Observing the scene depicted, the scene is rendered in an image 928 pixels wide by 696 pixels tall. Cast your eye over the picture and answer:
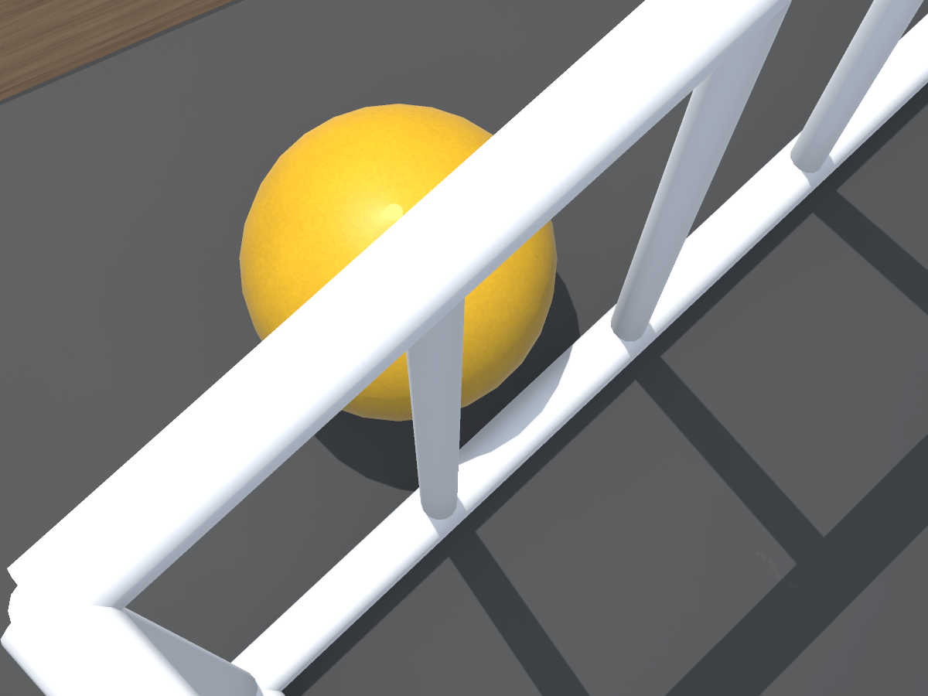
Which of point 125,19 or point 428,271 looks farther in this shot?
point 125,19

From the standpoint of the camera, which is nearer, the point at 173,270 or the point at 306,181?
the point at 306,181

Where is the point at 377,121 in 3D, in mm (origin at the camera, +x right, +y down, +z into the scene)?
(-16, -41, 307)

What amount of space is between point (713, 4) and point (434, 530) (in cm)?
17.2

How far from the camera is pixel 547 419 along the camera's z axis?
335 millimetres

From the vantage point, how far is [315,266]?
0.973 ft

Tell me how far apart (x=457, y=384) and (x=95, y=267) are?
0.153 m

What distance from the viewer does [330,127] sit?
310mm

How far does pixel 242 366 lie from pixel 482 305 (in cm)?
13.3

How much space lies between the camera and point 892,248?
0.357 meters

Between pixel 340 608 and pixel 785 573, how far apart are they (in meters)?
0.090

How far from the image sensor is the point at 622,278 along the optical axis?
13.97 inches

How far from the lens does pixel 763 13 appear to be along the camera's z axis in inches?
7.10

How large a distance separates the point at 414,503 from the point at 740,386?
0.073 meters

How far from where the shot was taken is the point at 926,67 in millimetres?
355

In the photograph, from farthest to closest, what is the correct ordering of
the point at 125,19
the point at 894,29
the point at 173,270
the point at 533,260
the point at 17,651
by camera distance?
the point at 125,19
the point at 173,270
the point at 533,260
the point at 894,29
the point at 17,651

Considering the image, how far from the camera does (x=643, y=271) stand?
29.4cm

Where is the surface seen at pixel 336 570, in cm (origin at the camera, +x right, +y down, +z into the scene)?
(-2.5, 4.3, 32.9)

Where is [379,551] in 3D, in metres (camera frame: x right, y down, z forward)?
(-0.016, 0.039, 0.328)

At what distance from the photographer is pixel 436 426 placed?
24.2 cm

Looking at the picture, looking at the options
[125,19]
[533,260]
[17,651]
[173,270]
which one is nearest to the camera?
[17,651]

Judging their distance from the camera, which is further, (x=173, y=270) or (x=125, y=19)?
(x=125, y=19)

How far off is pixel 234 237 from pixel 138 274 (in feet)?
0.071
